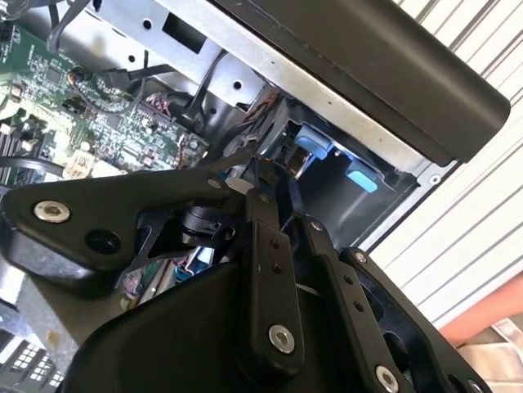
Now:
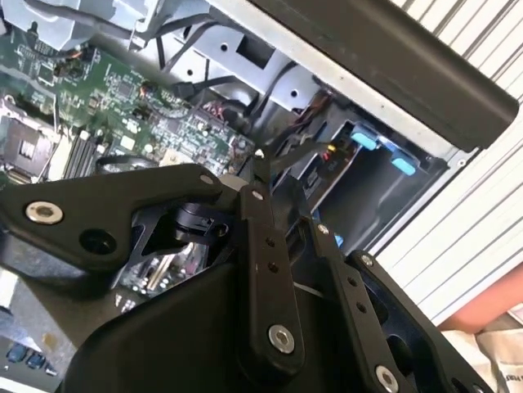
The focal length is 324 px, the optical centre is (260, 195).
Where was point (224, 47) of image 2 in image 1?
[147, 24]
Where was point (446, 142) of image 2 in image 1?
[415, 152]
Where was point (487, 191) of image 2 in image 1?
[473, 202]
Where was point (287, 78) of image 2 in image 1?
[225, 65]
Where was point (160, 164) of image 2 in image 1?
[100, 164]
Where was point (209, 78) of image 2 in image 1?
[148, 65]
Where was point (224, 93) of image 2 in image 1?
[172, 84]
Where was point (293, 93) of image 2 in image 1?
[237, 85]
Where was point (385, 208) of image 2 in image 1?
[346, 229]
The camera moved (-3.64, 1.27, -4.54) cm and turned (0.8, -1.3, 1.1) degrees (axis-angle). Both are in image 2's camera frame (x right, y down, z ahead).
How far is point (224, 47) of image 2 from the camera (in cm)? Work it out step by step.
Match in image 1: (147, 24)
Lens distortion: small
With the camera's turn undone = (147, 24) rotated by (-0.8, 1.3, -1.1) degrees = (153, 33)
Parallax in x = 153 − 224 = -71 px
Pixels from centre = 153 − 260 = -107 px
Depth = (focal length × move right − pixels from centre × move ahead) / parallax = (324 × (-3.64) − (-107) × (-4.54)) / (-71) = (-1179.36 − 485.78) / (-71) = -1665.14 / (-71) = 23.5 cm
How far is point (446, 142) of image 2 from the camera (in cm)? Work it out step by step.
Match in image 1: (415, 152)
Lens distortion: small
With the camera's turn undone = (415, 152) rotated by (-0.8, 1.3, -1.1) degrees = (423, 153)
Parallax in x = 423 − 446 = -23 px
Pixels from centre = 423 − 260 = 163 px
Depth = (focal length × move right − pixels from centre × move ahead) / parallax = (324 × (-3.64) − 163 × (-4.54)) / (-23) = (-1179.36 − (-740.02)) / (-23) = -439.34 / (-23) = 19.1 cm
